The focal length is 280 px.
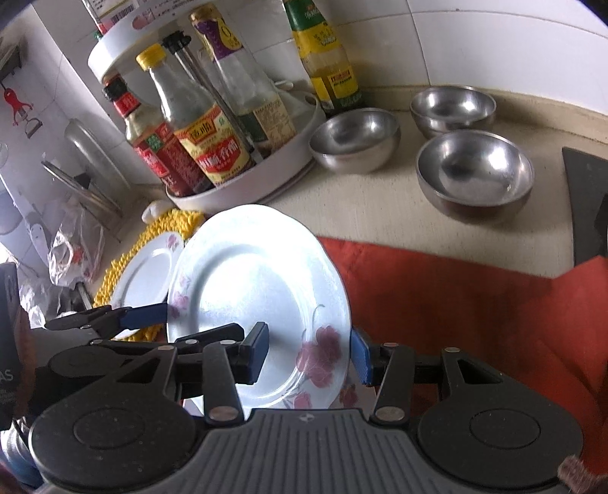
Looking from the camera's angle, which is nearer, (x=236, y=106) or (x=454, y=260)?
(x=454, y=260)

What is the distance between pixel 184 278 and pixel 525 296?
0.869 feet

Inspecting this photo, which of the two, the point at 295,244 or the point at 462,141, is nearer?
the point at 295,244

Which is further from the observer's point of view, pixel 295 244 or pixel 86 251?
pixel 86 251

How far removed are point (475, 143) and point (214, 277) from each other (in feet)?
0.91

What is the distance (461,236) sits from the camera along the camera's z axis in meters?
0.23

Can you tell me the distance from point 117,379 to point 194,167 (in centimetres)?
36.1

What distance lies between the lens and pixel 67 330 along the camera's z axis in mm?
143

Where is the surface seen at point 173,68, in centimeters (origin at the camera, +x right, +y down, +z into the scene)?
(-14.9, -22.0, 23.4)

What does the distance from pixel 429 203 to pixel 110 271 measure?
1.646 ft

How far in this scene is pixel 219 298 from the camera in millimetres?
188

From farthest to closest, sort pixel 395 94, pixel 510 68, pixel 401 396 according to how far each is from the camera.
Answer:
pixel 395 94
pixel 510 68
pixel 401 396

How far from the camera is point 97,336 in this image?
0.14 m

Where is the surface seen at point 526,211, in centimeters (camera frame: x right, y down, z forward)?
(21.7, -5.2, 21.1)

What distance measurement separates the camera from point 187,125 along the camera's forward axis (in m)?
0.27

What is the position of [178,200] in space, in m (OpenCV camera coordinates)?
(-0.187, -0.093, 0.378)

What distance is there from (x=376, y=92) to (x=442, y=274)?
1.102 feet

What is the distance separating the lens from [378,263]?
244mm

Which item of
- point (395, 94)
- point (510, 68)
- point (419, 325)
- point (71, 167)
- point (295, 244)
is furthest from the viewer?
point (71, 167)

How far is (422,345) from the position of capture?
188 mm

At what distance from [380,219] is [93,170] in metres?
0.56

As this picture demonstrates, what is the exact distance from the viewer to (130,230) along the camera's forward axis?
0.55m

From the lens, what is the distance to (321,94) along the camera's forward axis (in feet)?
1.24
